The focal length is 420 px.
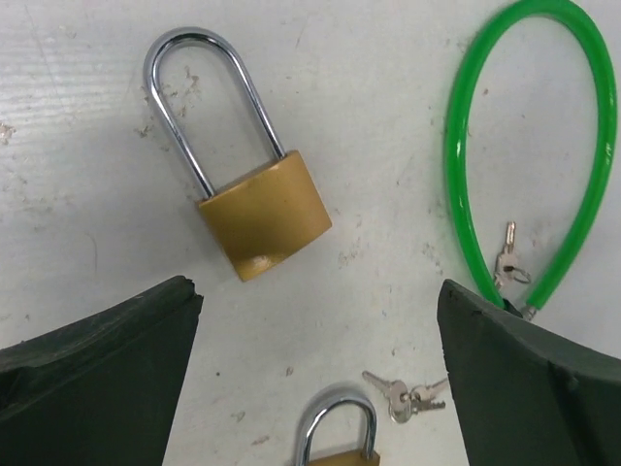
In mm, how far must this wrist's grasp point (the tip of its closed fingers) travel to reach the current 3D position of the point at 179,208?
90

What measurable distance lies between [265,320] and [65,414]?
0.160 meters

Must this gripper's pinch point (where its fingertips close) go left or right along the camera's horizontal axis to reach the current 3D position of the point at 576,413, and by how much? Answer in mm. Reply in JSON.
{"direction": "right", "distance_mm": 39}

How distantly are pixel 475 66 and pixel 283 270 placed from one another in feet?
0.562

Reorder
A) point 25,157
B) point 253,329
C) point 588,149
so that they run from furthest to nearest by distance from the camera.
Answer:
point 588,149 → point 253,329 → point 25,157

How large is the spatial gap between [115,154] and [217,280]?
0.076 metres

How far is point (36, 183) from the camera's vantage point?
17.7 cm

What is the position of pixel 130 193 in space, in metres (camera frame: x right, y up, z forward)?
(-0.081, 0.018, 0.194)

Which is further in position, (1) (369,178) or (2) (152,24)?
(1) (369,178)

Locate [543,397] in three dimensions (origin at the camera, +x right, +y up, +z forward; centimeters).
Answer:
(4.1, -2.9, 7.0)

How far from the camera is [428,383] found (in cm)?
30.4

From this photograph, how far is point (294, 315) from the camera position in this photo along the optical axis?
24.4 cm

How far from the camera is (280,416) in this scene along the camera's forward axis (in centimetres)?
25.2

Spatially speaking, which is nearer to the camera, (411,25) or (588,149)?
(411,25)

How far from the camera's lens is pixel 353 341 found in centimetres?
26.6

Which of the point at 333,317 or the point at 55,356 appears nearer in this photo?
the point at 55,356

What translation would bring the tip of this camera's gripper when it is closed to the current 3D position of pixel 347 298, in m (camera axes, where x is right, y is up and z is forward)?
(0.022, -0.022, 0.108)

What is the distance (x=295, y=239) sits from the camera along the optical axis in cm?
21.6

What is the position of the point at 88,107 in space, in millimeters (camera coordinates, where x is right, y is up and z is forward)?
(-93, 53, 180)

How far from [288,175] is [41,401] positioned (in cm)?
15.3

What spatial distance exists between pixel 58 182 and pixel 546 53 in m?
0.318

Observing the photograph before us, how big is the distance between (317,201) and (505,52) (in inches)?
6.88

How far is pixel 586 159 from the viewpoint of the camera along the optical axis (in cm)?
33.9

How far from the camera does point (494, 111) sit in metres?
0.283

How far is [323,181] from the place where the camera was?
23.5cm

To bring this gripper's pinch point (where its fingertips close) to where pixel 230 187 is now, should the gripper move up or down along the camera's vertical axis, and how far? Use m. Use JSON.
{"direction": "up", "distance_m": 0.040}

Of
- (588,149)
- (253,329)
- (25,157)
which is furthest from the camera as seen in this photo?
(588,149)
